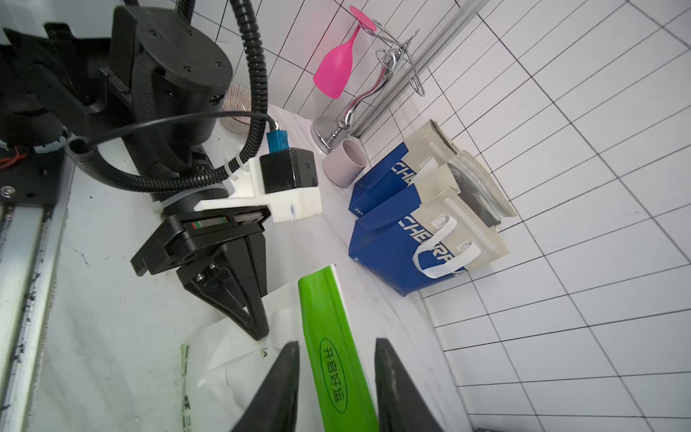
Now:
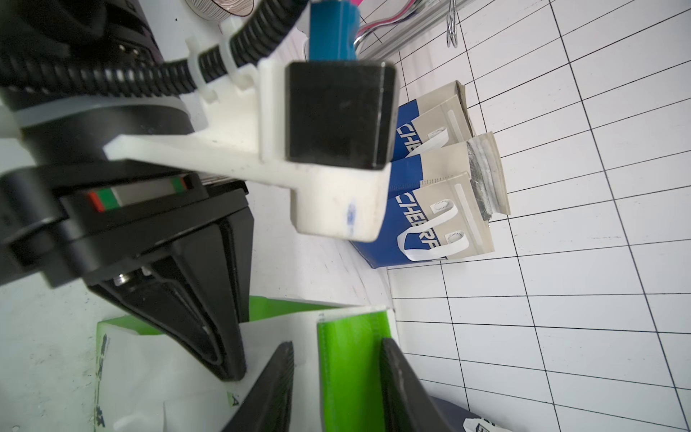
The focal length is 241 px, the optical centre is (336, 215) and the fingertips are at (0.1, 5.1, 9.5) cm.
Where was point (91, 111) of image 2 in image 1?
[188, 195]
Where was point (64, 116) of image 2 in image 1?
[178, 199]
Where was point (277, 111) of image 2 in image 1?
[254, 175]
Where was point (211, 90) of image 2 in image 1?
[235, 175]
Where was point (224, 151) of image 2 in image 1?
[241, 198]
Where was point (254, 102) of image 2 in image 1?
[250, 176]
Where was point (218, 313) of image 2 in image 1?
[248, 288]
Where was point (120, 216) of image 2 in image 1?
[202, 231]
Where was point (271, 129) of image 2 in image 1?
[253, 183]
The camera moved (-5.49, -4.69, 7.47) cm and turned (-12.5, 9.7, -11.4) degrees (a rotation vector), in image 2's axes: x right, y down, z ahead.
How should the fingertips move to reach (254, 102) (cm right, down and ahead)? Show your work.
Same point in image 1: (250, 176)
Lens distortion: small
With the camera's turn undone = (250, 176) rotated by (12.5, -9.7, 11.4) degrees = (209, 90)
Shift in x = 209 − 254 = -45 px
Pixels from centre = 209 − 336 = -127 px
Depth = (focal length × move right − pixels from centre × move ahead) / shift = (241 × (-5.49) − (-127) × 7.47) / (-45) = (-1323.09 − (-948.69)) / (-45) = -374.4 / (-45) = 8.3 cm
Right of the camera ≈ -2.8 cm
Down from the camera ≈ -3.6 cm
Offset = (right, down, depth) − fingertips = (-2.8, -3.6, 8.3) − (0.1, 5.1, 9.5) = (-2.9, -8.7, -1.2) cm
Between the fingers? no
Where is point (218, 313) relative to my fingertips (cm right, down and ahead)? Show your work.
Same point in image 1: (248, 288)
Lens distortion: small
With the camera's turn undone = (248, 288) rotated by (12.5, -9.7, 11.4) degrees = (194, 214)
Shift in y = 214 − 313 = -99 px
Pixels from centre = 214 − 215 = -1 px
Depth = (focal length × move down − pixels from centre × move ahead) / shift = (241 × (-4.69) − (-1) × 7.47) / (-99) = (-1130.29 − (-7.47)) / (-99) = -1122.82 / (-99) = 11.3 cm
Right of the camera ≈ -5.5 cm
Down from the camera ≈ 4.2 cm
Offset = (right, down, depth) − fingertips = (-5.5, 4.2, 11.3) − (0.1, 5.1, 9.5) = (-5.6, -0.9, 1.8) cm
Between the fingers? no
